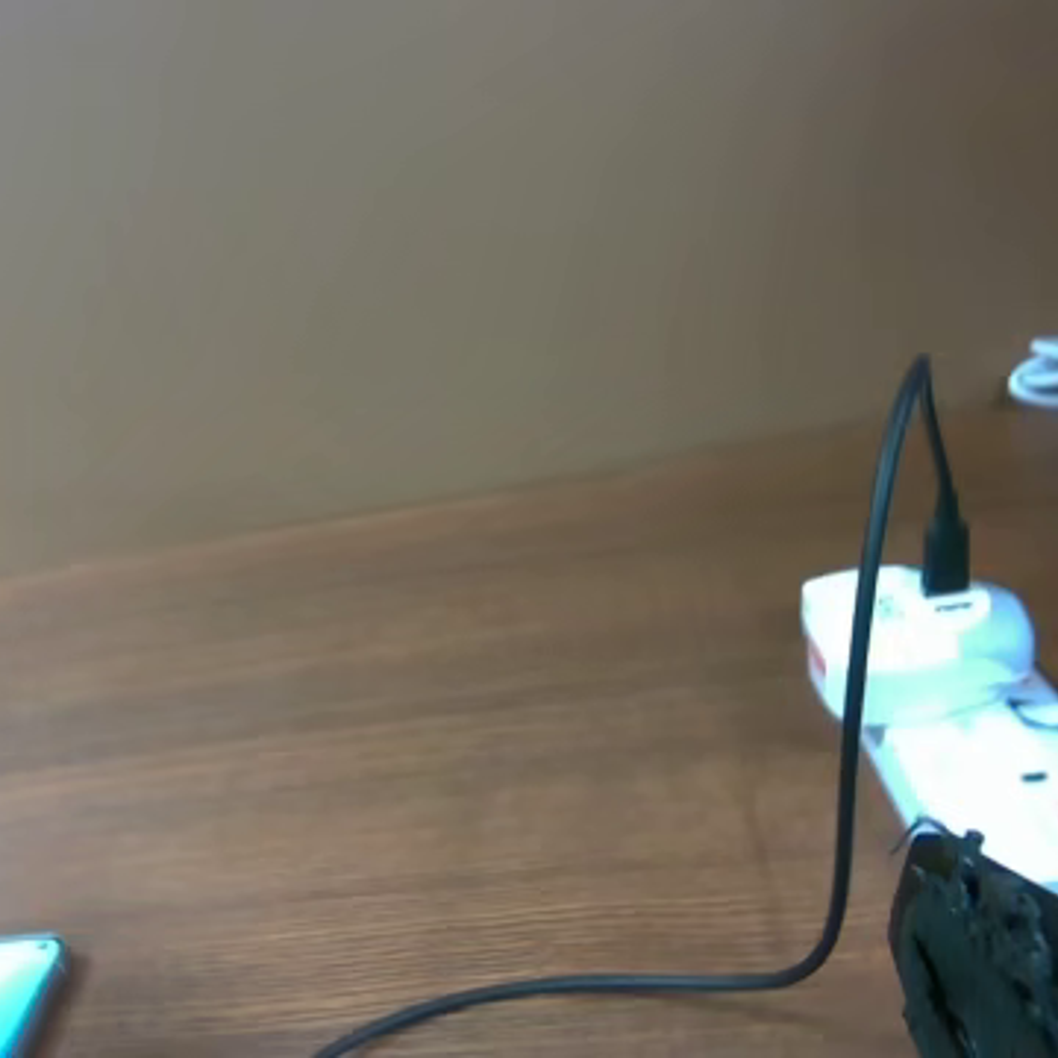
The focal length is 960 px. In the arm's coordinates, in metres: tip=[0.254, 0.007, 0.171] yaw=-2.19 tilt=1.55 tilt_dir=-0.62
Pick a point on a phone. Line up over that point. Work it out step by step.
Phone: at (13, 968)
Where the gripper would land: below the picture
Gap right in the picture ≈ -0.189 m
Gap up in the picture ≈ 0.160 m
Picture right, in the arm's axes = (cos(yaw), sin(yaw)) = (cos(-2.19), sin(-2.19)) = (-0.580, -0.814)
Picture up, in the arm's axes = (-sin(yaw), cos(yaw)) = (0.814, -0.580)
Move = gap right × picture right + gap up × picture up = -0.189 × (-0.580, -0.814) + 0.160 × (0.814, -0.580) = (0.240, 0.061) m
Goal = tip + move = (0.254, 0.007) + (0.240, 0.061) = (0.494, 0.068) m
Length of the move = √(0.240² + 0.061²) = 0.248 m
Lined up to begin with (within 0.02 m)? 0.248 ≥ 0.02, so no
